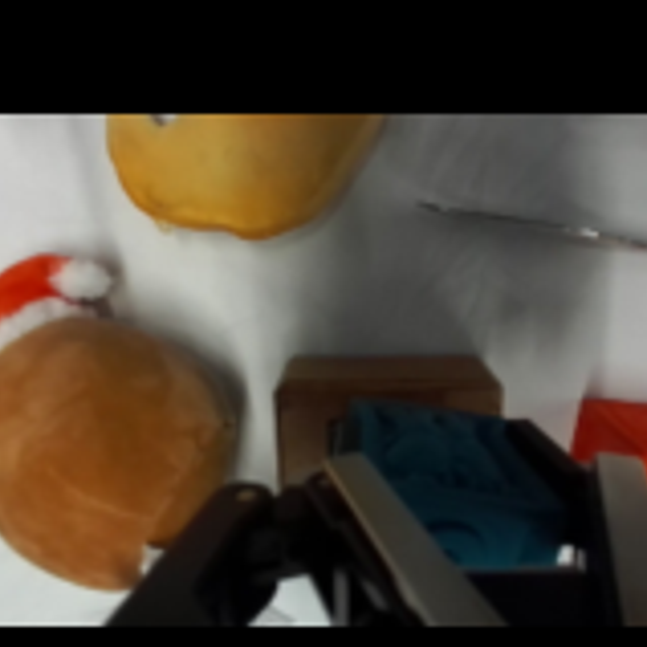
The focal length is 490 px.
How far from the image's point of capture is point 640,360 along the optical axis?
0.711 feet

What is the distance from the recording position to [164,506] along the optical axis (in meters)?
0.174

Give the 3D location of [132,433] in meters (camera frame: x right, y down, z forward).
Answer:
(-0.066, 0.038, 0.170)

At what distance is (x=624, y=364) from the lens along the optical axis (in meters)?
0.218

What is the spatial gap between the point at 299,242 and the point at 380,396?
2.98 inches

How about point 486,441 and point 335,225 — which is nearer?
point 486,441

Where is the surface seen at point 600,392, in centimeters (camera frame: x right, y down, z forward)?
(12.8, 3.2, 22.1)

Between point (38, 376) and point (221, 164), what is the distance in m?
0.098

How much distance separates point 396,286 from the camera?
21.7 centimetres

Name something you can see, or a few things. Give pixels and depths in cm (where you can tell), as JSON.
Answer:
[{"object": "teal-blue cube", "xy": [457, 482], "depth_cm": 12.2}, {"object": "brown wooden block", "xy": [388, 392]}]

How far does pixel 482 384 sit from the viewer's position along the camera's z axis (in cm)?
19.3

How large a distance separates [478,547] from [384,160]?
0.502 ft

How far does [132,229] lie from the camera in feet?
0.721

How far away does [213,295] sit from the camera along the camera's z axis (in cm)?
22.4

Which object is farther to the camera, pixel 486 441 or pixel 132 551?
pixel 132 551

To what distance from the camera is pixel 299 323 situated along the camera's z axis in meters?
0.224

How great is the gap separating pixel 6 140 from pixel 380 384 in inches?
7.21

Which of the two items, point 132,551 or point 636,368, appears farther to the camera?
point 636,368
